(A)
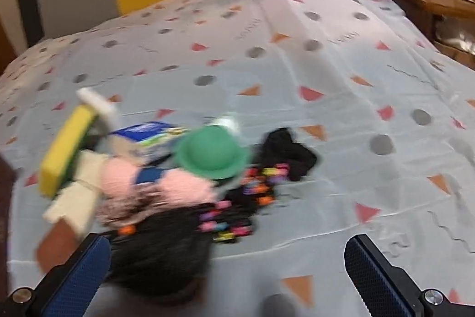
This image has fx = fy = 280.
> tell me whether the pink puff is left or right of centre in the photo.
left
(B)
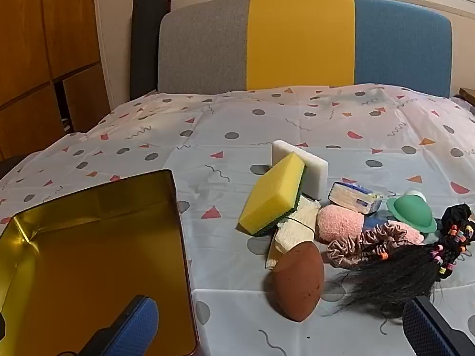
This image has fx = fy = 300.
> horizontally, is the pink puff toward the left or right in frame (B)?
right
